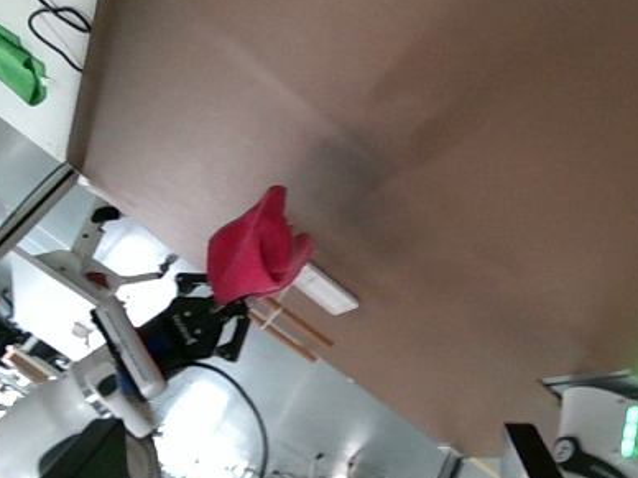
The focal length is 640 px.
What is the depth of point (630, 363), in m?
0.939
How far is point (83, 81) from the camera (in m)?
1.088
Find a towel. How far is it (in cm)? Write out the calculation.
Position in the image: (252, 248)
Opposite edges: (212, 292), (291, 227)
Apparent span = sqrt((291 - 212)^2 + (292 - 227)^2) = 102 px
Real span: about 12.0 cm
Depth = focal length * real span / apparent span = 640 * 12.0 / 102 = 75.3 cm
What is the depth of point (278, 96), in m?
0.859
